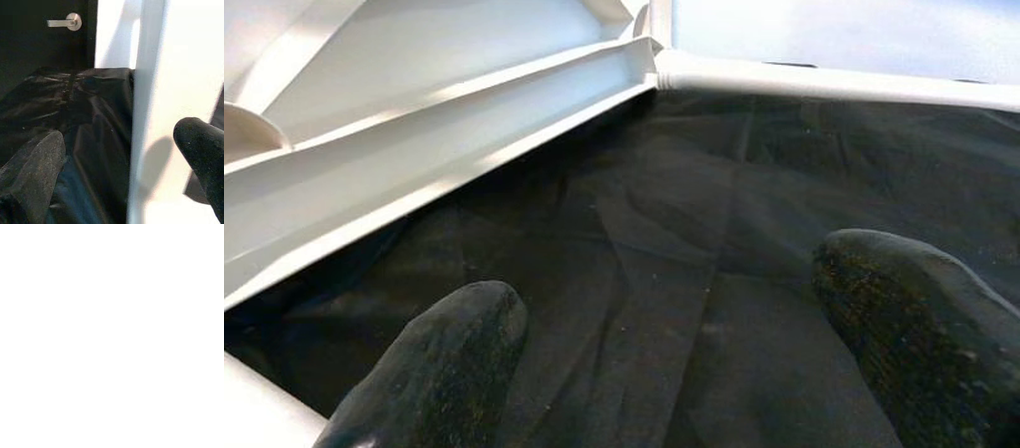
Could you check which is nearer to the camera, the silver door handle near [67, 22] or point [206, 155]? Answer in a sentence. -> That's point [206, 155].
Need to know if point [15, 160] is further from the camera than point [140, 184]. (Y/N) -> N
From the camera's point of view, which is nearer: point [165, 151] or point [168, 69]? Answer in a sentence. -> The closer one is point [168, 69].
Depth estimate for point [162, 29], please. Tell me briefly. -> Somewhere near 3.9in.
